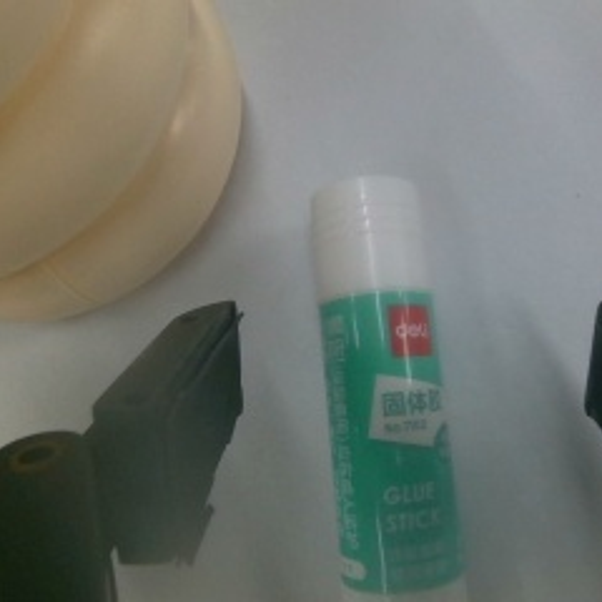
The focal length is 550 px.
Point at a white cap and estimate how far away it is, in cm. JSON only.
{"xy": [364, 209], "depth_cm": 11.3}
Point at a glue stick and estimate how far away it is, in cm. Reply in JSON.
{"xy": [395, 482], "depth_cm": 10.3}
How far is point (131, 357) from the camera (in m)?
0.140
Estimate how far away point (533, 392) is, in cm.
12.7
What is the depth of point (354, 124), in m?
0.145
